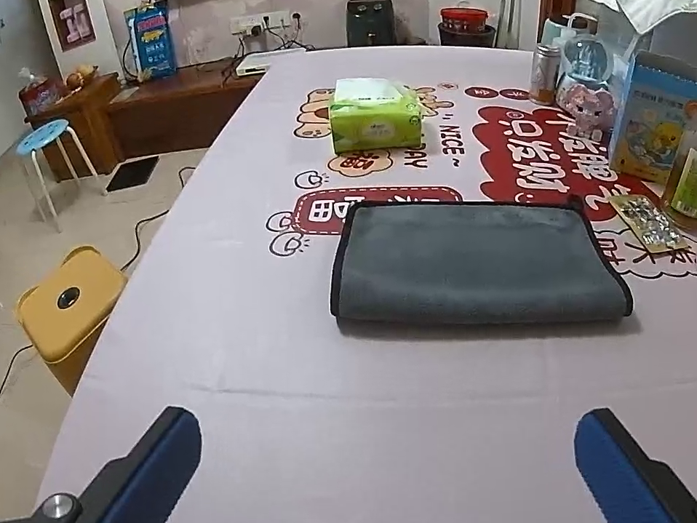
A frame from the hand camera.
**How far is the desk seen at (430,448) from me, looking through this camera, in millimeters? Return JSON.**
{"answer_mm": 345}

**Can you tell how far the green tissue pack is from the camera, in millimeters? Return JSON.**
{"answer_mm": 626}

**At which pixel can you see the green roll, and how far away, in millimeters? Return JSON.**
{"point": null, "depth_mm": null}

**At which pixel can you see a foil blister pack, and how far away, in millimeters? Return JSON.**
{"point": [648, 224], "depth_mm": 512}

